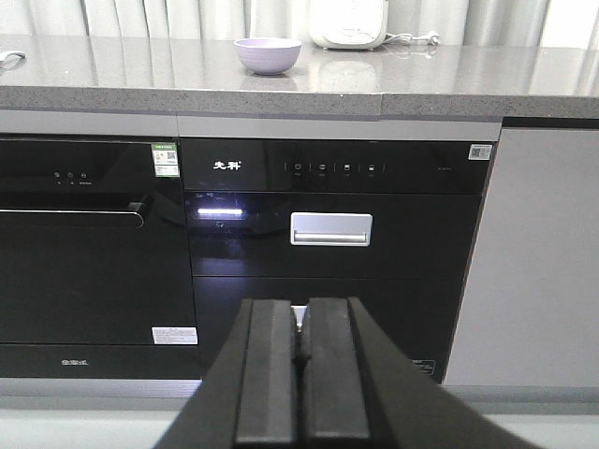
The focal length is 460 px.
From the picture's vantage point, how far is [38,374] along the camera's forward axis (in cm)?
111.0

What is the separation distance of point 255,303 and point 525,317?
1.102 metres

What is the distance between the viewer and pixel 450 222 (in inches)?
36.82

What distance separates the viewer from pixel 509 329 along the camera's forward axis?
1.068m

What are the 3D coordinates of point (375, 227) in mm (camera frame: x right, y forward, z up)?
(156, 937, -38)

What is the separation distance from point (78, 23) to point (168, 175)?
0.777 m

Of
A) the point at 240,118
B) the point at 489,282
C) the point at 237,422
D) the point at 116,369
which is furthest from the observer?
the point at 116,369

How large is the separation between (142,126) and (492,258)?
0.747 meters

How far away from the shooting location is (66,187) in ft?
2.897

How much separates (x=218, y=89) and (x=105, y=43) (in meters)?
0.619

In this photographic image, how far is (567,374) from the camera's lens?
1139 mm

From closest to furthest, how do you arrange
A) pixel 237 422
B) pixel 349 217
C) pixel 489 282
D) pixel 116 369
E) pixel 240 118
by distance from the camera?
pixel 237 422, pixel 240 118, pixel 349 217, pixel 489 282, pixel 116 369

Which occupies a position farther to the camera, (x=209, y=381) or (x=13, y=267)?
(x=13, y=267)

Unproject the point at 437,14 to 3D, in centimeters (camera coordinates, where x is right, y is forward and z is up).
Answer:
(39.6, 133.0, 55.6)

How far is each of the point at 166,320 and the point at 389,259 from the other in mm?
510

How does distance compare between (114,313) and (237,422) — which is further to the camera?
(114,313)

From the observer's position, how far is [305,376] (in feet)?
0.276

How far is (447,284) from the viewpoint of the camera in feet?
3.296

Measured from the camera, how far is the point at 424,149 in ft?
2.841

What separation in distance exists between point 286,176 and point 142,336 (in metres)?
0.512

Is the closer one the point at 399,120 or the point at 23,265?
the point at 399,120

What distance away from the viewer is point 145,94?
2.635ft

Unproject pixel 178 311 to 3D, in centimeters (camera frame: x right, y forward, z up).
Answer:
(-26.6, 102.5, -22.8)
